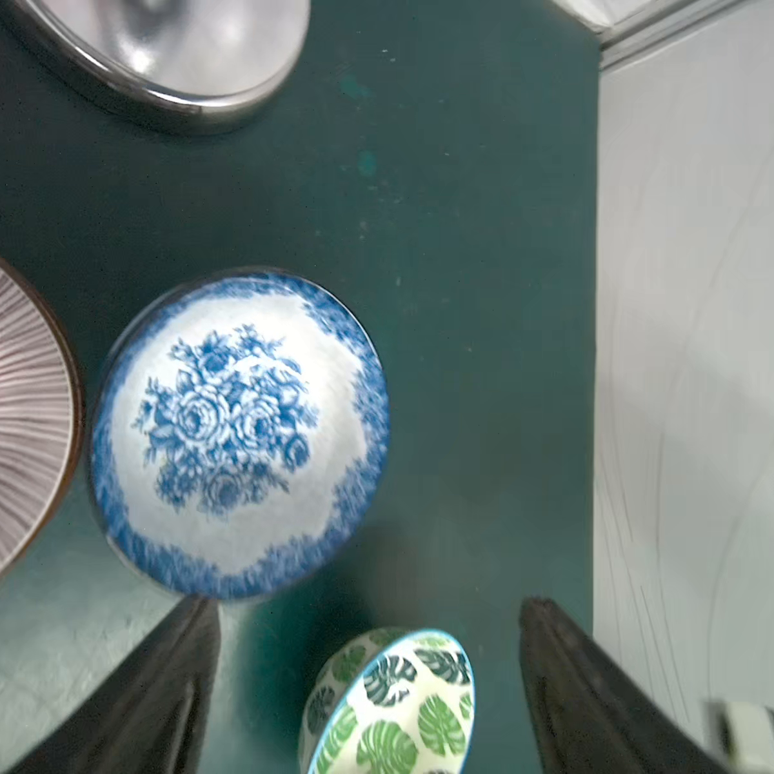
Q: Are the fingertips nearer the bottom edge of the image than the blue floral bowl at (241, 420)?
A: Yes.
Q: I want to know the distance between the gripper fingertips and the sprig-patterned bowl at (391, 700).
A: 19.5 cm, roughly.
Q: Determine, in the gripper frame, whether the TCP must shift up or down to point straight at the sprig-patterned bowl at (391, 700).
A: You'd move down.
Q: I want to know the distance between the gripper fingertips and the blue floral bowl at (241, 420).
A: 9.9 cm, roughly.
